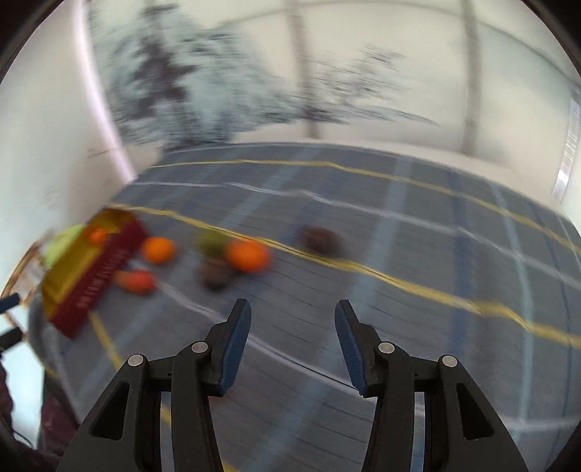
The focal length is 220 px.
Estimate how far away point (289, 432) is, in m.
0.12
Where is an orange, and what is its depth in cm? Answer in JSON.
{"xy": [158, 249], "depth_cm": 25.3}
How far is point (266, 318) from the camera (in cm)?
19.3
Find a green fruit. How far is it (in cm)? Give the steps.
Pixel: (210, 243)
Endpoints: (206, 257), (216, 230)
Span in the image = √((216 - 206)² + (257 - 230)²) = 29 px
True span ≈ 3.3 cm
Distance from the camera = focal length · true span / span in the image = 220 · 3.3 / 29 = 25.0 cm
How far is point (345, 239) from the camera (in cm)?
25.1
